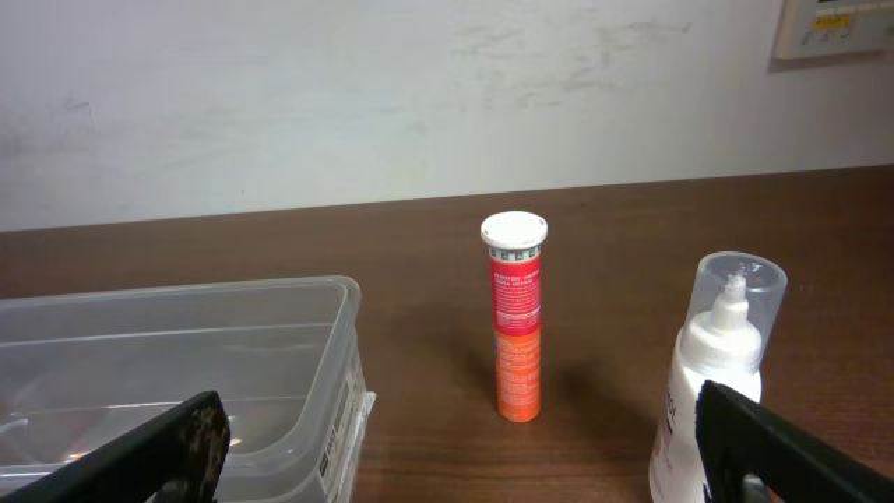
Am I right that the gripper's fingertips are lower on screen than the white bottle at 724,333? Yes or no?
Yes.
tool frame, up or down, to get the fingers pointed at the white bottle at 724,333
Down.
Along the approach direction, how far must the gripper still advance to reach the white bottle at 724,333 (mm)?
76 millimeters.
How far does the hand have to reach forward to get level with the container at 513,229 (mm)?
141 millimeters.
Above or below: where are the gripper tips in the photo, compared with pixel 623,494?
Above.
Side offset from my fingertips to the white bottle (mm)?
Right by 110 millimeters.
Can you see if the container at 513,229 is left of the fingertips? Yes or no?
No.
